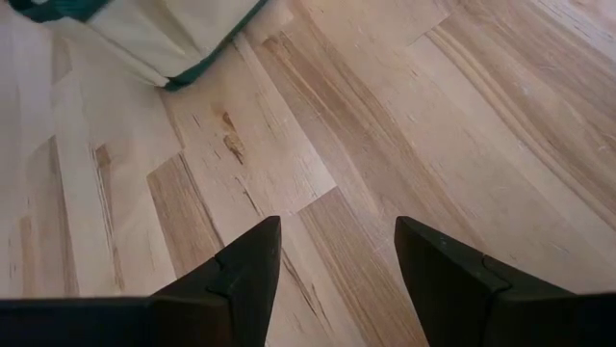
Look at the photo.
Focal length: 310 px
The approach depth from the fingertips to the bag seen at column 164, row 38 is about 15.4 cm.
Compared with the fingertips, the bag sits off to the side by 12.3 cm to the left.
Seen from the wrist camera, the bag sits off the gripper axis vertically, at 7.0 cm up.
